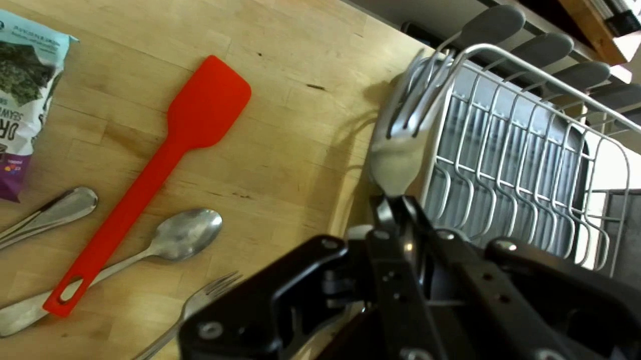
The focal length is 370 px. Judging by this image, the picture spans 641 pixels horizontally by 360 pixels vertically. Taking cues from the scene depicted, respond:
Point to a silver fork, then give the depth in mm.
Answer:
(397,160), 165 mm

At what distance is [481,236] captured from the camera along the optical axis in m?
0.404

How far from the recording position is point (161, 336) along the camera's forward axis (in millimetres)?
336

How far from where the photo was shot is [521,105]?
0.437m

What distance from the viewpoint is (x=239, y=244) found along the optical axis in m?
0.364

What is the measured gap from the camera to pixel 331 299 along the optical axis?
123mm

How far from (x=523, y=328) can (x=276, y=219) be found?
0.315 meters

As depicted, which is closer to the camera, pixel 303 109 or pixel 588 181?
pixel 303 109

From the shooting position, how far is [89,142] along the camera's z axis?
31.9 cm

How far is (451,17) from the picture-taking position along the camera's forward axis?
0.533 meters

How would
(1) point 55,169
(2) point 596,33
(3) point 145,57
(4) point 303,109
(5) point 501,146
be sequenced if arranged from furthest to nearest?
(2) point 596,33
(5) point 501,146
(4) point 303,109
(3) point 145,57
(1) point 55,169

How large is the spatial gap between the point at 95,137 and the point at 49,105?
0.134ft

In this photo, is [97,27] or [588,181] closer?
[97,27]

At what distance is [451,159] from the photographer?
1.311 feet

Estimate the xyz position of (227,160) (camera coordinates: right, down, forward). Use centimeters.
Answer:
(-9.4, -2.1, 36.1)

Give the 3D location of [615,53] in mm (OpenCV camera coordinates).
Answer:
(470, -206, 592)

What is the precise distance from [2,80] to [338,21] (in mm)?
305

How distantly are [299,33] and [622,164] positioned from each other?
0.478m
